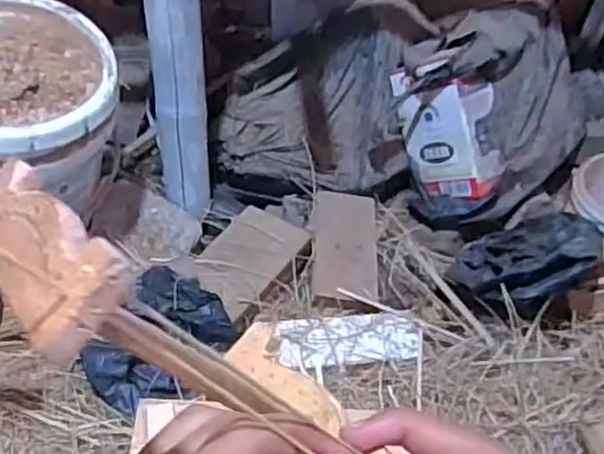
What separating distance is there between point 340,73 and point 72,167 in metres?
0.506

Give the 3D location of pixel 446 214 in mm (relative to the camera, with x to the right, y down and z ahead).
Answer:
(222, -14, 1171)

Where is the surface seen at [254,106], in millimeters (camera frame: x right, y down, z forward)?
(-92, -210, 1243)

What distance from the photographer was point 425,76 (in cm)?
111.1

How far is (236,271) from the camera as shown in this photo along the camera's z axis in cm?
100.5

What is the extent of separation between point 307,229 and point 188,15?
0.377 metres

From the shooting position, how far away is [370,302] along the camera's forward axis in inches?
41.20

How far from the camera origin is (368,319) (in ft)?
3.352

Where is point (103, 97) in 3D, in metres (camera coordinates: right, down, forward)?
(-0.253, -0.163, 0.849)

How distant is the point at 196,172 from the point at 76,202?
208mm

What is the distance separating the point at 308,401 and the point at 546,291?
29.67 inches

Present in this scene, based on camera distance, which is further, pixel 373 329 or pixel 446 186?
pixel 446 186

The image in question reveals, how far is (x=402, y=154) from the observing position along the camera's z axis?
120.0cm

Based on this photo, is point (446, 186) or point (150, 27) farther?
point (446, 186)

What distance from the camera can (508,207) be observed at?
1153mm

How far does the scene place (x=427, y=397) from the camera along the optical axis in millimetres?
910

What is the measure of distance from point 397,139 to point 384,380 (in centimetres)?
43.7

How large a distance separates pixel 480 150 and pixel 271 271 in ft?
1.214

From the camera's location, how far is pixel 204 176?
3.587ft

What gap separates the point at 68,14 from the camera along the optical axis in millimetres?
923
